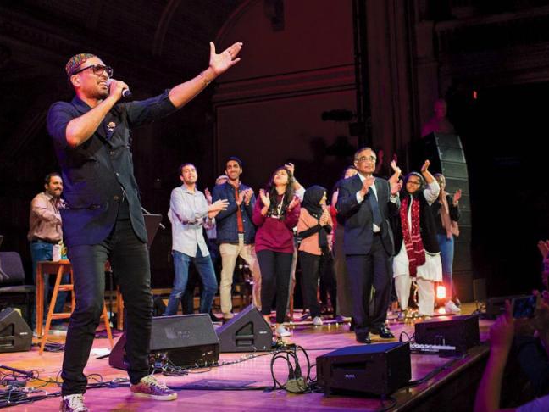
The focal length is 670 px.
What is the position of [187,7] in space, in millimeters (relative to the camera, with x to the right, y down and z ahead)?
(-1750, -4003, 13341)

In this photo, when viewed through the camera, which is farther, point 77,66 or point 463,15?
point 463,15

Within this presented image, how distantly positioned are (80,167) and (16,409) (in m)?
1.21

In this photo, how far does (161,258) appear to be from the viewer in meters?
13.1

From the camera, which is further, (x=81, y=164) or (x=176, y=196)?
(x=176, y=196)

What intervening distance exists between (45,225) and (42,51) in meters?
3.91

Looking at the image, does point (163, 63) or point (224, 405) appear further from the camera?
point (163, 63)

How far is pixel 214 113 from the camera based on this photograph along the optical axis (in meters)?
15.2

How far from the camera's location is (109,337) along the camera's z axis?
5.44 metres

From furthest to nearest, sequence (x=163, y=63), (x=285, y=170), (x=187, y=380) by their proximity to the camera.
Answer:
1. (x=163, y=63)
2. (x=285, y=170)
3. (x=187, y=380)

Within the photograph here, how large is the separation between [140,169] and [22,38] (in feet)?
13.0

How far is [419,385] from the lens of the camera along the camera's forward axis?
11.3 feet

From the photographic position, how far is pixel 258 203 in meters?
6.53

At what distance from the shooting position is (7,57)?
31.0ft

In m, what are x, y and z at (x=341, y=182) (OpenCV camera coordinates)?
(0.56, -0.20, 5.67)

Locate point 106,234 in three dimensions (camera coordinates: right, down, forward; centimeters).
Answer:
(-75, 13, 295)

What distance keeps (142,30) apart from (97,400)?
10205 millimetres

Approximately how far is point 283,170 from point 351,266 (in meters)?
1.46

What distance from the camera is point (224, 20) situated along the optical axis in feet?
48.6

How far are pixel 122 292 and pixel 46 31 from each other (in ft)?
26.0

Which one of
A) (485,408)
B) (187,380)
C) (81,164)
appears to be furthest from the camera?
(187,380)

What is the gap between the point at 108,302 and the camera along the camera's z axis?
10291 mm

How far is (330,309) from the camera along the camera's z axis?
390 inches
